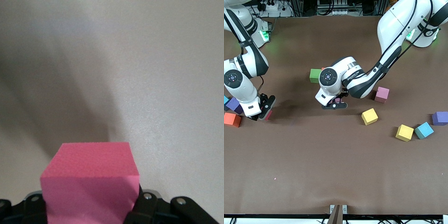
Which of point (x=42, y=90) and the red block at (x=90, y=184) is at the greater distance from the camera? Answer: Point (x=42, y=90)
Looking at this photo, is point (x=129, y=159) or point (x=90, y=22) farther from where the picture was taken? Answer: Point (x=90, y=22)
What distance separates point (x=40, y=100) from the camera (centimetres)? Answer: 19cm
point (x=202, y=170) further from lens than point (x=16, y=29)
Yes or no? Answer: Yes
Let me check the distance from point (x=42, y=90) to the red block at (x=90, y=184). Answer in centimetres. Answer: 13cm
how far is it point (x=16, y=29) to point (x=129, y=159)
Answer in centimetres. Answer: 17cm
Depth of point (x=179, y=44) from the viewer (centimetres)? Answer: 19cm
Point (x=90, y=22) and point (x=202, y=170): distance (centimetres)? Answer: 21cm
